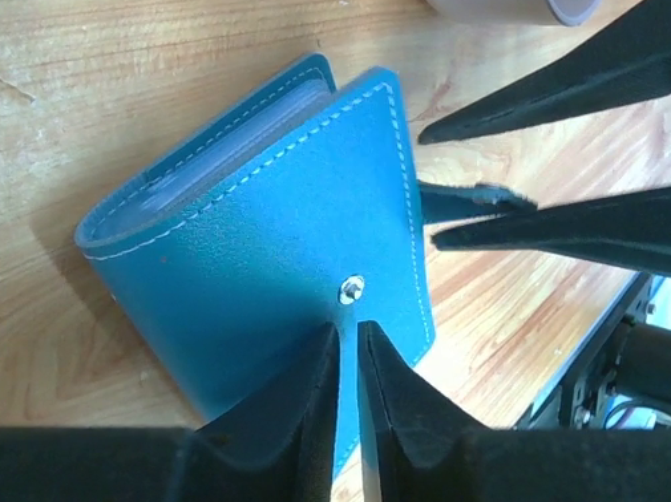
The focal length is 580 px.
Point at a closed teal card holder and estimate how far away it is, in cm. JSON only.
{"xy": [265, 238], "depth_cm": 11.9}
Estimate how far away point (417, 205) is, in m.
0.152
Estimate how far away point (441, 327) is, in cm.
24.0
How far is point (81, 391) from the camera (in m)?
0.119
